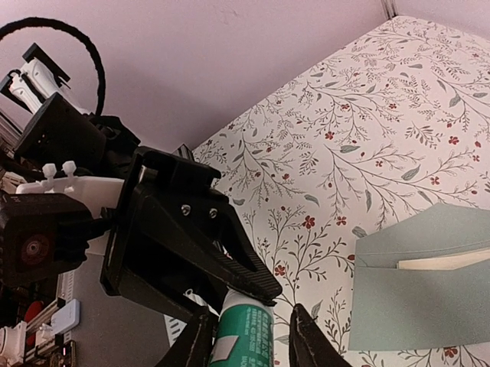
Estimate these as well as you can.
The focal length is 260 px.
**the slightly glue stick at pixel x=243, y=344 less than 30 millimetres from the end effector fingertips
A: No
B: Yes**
B: Yes

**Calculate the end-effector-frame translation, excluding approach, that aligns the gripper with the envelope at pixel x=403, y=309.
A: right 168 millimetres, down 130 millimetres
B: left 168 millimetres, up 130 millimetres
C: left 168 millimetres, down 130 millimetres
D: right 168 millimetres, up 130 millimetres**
A: right 168 millimetres, down 130 millimetres

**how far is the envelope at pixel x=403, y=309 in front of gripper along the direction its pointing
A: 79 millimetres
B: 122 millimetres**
A: 79 millimetres

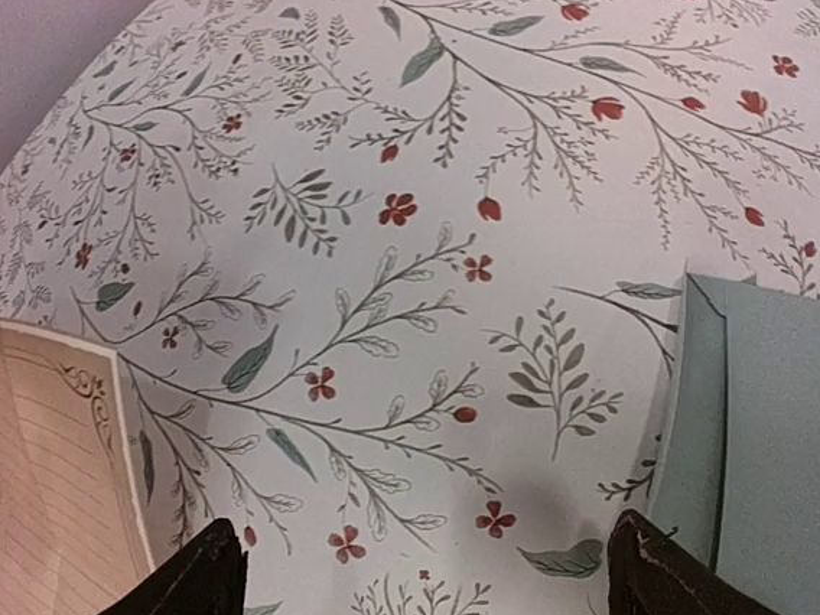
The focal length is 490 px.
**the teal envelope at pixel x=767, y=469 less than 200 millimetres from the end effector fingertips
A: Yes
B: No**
A: Yes

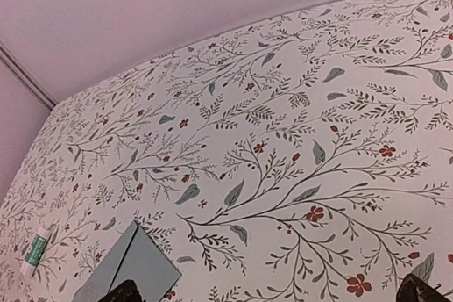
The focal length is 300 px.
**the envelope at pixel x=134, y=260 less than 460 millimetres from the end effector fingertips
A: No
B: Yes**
B: Yes

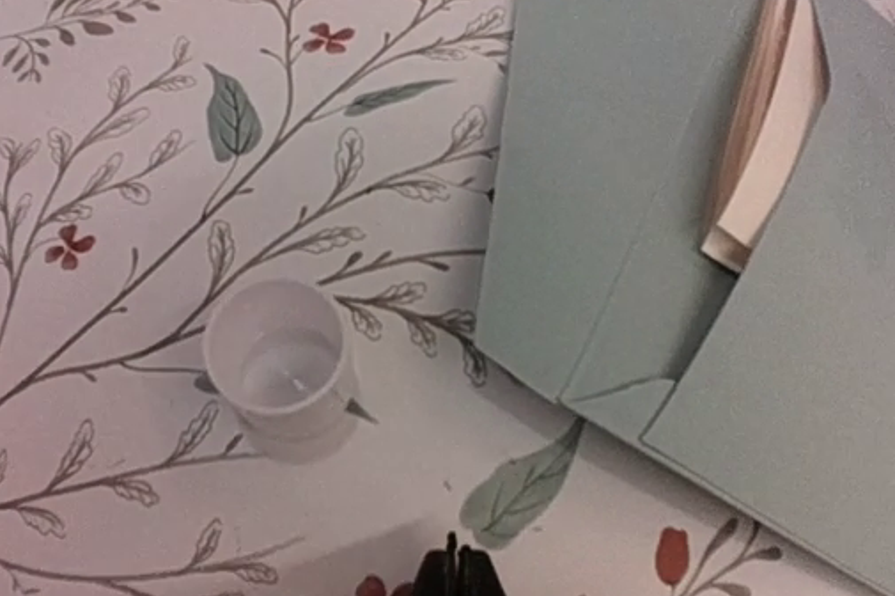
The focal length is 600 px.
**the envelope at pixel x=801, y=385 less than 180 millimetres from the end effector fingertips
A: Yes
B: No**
A: Yes

